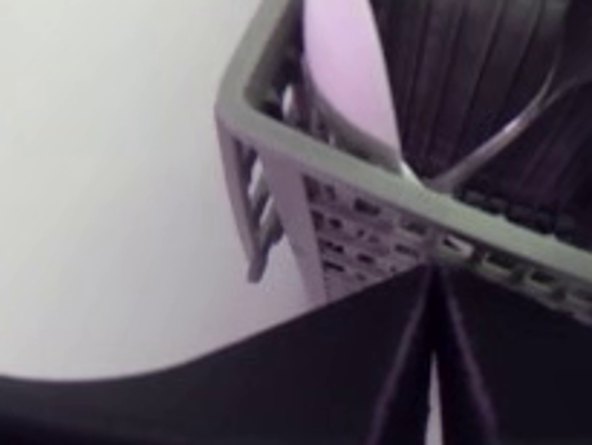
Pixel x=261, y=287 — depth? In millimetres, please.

194 millimetres

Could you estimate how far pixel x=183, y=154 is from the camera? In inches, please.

8.3 inches

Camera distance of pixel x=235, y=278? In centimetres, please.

19.6 centimetres

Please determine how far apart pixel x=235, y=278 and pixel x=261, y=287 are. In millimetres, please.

8 millimetres

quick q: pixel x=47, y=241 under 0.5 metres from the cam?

yes

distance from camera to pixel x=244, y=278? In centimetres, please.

19.5 centimetres

